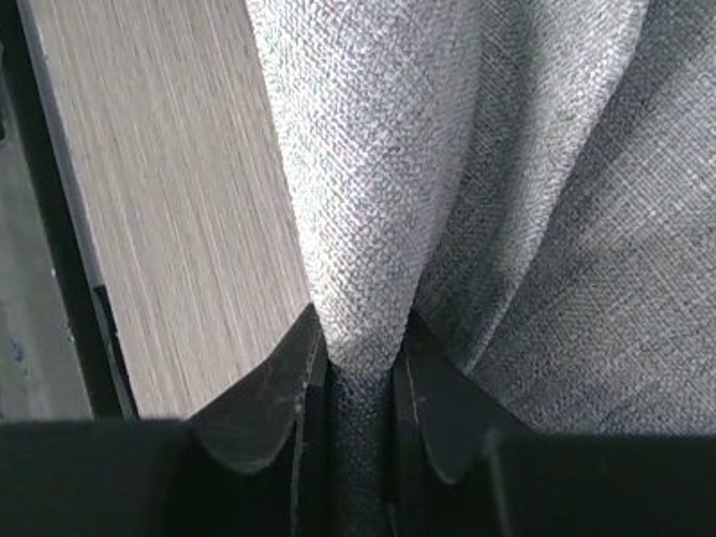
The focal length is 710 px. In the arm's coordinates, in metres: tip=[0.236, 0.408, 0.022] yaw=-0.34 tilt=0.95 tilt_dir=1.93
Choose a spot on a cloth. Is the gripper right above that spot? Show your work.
Cloth: pixel (605, 67)
Where the gripper would land: (394, 313)
Gap right in the image ≈ 0.049 m
Gap up in the image ≈ 0.052 m
Image right, in the arm's axes = (cos(yaw), sin(yaw)) = (cos(-0.34), sin(-0.34)) = (0.943, -0.333)
Image up, in the arm's axes = (-sin(yaw), cos(yaw)) = (0.333, 0.943)
Move = gap right × image right + gap up × image up = 0.049 × (0.943, -0.333) + 0.052 × (0.333, 0.943) = (0.064, 0.033) m
Target = tip + move = (0.236, 0.408) + (0.064, 0.033) = (0.300, 0.441) m
Distance to move = √(0.064² + 0.033²) = 0.072 m
Lined up (within 0.02 m)? 0.072 ≥ 0.02, so no
